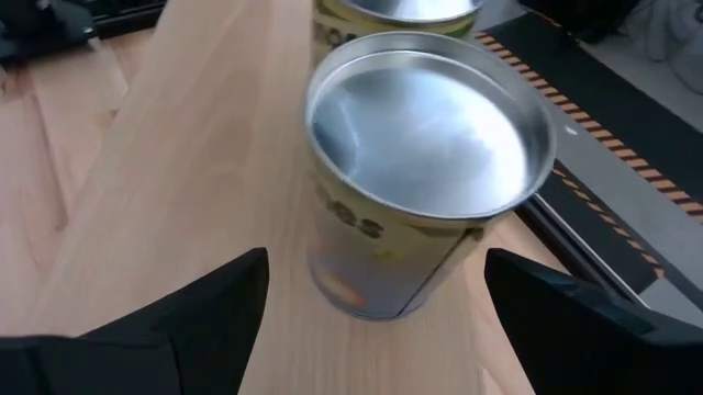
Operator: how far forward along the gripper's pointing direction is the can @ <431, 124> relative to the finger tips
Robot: About 0.3 inches.
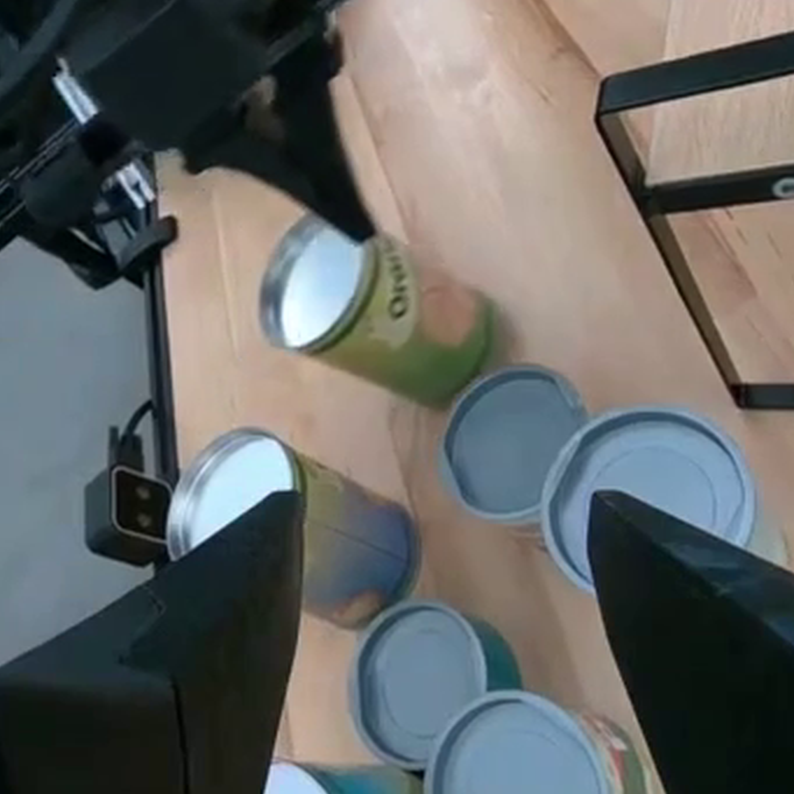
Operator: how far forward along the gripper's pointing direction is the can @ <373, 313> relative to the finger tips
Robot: About 8.4 inches.
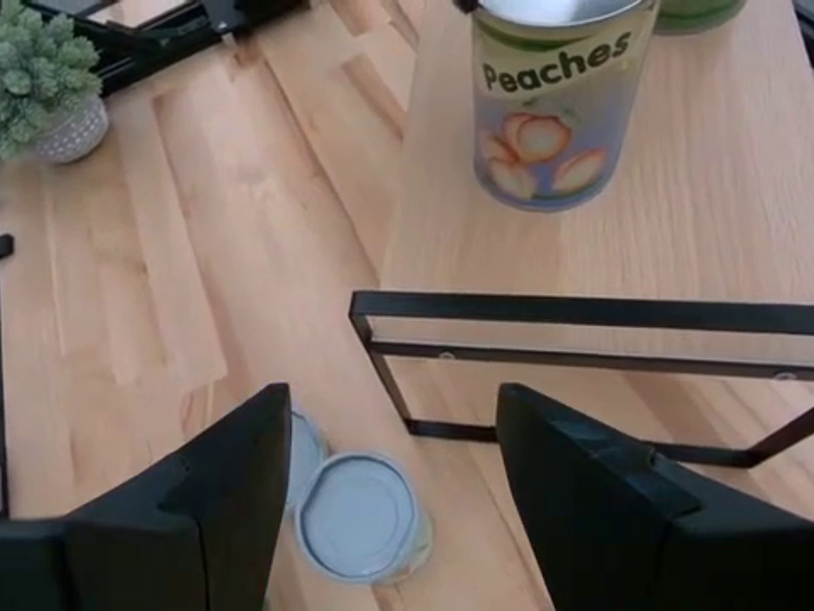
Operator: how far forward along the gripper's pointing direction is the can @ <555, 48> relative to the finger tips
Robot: About 4.4 inches.
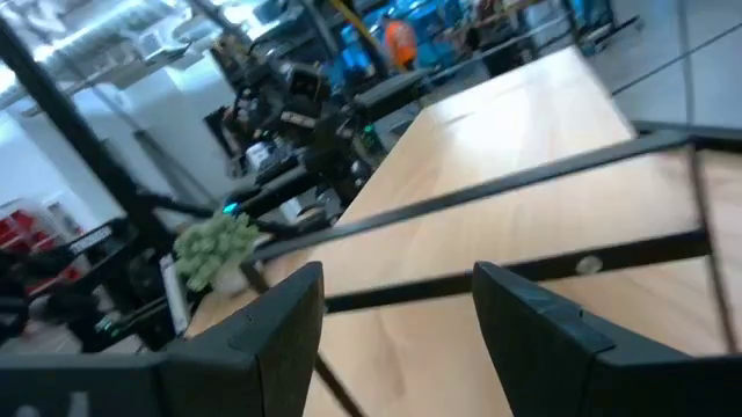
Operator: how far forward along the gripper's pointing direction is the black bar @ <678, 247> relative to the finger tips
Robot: About 0.7 inches.
